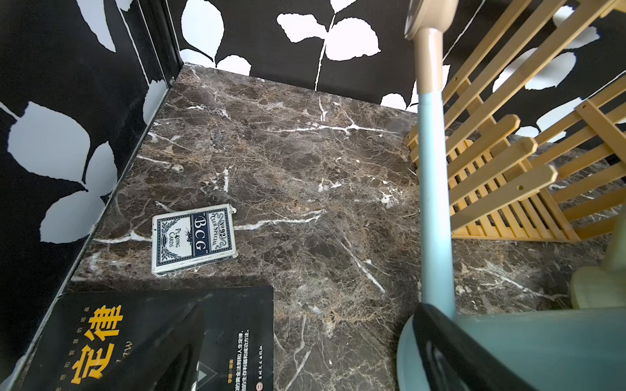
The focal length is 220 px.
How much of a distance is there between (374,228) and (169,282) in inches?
11.11

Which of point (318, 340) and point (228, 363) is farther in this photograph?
point (318, 340)

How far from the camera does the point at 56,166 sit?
0.798 ft

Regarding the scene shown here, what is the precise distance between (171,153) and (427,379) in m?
0.374

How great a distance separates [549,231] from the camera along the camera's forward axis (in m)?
0.398

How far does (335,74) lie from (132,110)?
1.235 ft

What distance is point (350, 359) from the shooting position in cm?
25.2

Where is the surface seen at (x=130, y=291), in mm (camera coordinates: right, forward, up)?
(-193, 239, -104)

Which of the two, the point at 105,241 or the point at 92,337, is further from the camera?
the point at 105,241

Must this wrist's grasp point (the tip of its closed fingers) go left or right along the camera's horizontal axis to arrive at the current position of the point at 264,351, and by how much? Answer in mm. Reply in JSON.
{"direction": "left", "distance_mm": 44}

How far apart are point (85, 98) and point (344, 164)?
14.52 inches

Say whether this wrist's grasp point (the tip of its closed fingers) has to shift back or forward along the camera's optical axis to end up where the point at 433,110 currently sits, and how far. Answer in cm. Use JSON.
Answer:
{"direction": "forward", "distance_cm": 6.7}

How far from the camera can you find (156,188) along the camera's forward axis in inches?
11.85

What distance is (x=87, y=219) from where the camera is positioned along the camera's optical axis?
29.2 cm

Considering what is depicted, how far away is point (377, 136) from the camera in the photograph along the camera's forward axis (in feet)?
1.488

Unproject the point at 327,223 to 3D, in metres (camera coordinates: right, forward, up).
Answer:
(0.031, 0.331, -0.048)

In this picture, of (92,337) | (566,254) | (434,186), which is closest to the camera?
(434,186)

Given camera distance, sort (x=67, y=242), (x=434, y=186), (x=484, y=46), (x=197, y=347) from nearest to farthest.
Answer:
(x=197, y=347) < (x=434, y=186) < (x=67, y=242) < (x=484, y=46)

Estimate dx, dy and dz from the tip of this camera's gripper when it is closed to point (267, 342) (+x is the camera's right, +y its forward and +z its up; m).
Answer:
(-0.041, 0.133, -0.099)

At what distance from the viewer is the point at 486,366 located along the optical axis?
61 mm

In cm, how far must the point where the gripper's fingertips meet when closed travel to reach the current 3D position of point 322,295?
20.0

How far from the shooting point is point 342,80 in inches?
18.75

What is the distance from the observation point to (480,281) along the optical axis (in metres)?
0.338

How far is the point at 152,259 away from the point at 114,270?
0.046 m

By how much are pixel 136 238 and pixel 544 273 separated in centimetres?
62.4

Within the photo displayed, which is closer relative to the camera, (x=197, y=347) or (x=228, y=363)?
(x=197, y=347)

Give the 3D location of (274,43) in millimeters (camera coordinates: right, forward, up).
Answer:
(-63, 417, 260)
